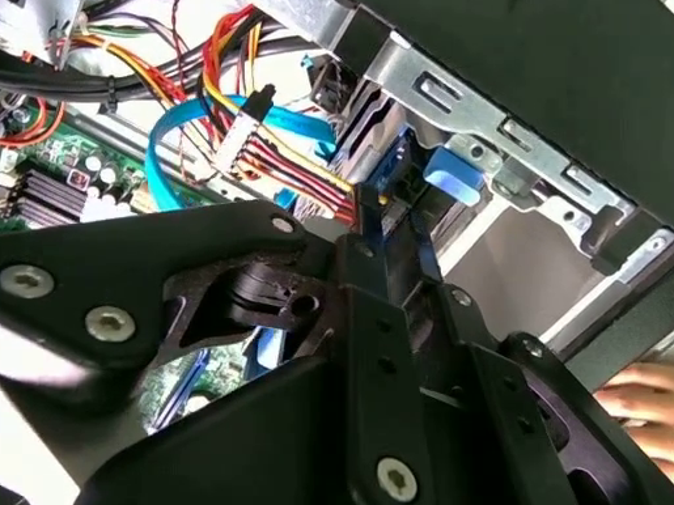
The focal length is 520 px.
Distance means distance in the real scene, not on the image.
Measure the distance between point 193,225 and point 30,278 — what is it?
0.03 m

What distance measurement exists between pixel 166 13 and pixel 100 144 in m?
0.08

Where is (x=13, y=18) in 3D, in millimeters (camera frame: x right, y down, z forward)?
(-134, -97, 219)

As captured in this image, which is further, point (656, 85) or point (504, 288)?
point (504, 288)

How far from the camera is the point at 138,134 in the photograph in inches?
11.81

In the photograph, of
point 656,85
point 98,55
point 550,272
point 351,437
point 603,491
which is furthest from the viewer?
point 98,55

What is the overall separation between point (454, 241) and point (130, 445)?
0.12 metres

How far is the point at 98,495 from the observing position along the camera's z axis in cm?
5.5

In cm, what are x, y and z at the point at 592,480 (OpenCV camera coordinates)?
(4.9, 4.4, 9.6)

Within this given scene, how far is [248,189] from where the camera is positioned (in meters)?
0.31

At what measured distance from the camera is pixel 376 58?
12.0 cm

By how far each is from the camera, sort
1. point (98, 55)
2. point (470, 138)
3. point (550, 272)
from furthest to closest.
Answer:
point (98, 55) → point (550, 272) → point (470, 138)

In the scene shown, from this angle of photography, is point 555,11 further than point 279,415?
Yes

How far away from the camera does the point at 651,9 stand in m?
0.11

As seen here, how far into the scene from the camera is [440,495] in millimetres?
73

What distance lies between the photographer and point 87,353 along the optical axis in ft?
0.21

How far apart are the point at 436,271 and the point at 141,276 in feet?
0.25

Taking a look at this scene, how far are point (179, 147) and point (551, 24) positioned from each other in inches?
9.26

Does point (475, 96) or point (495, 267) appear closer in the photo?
point (475, 96)

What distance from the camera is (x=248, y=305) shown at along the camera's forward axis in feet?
0.35

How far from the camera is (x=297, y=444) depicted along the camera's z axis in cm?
7.0

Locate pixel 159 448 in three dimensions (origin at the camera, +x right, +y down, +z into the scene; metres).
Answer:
(-0.021, 0.023, 0.062)
